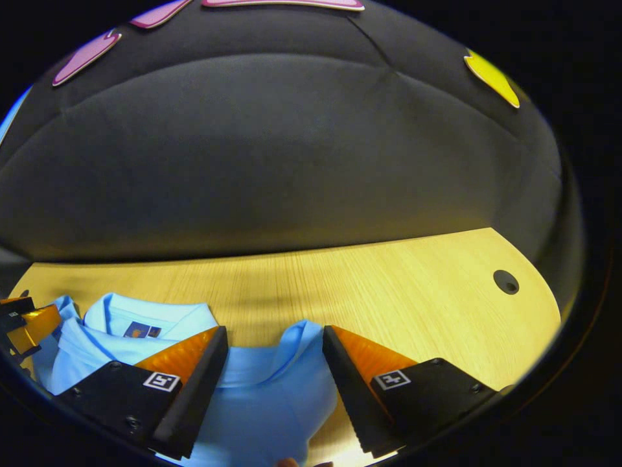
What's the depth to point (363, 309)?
0.184m
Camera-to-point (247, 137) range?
0.132m
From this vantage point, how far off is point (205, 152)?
0.131m
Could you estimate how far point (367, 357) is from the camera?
0.092m
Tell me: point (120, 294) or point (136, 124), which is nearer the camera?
point (136, 124)
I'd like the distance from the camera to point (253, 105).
0.113m
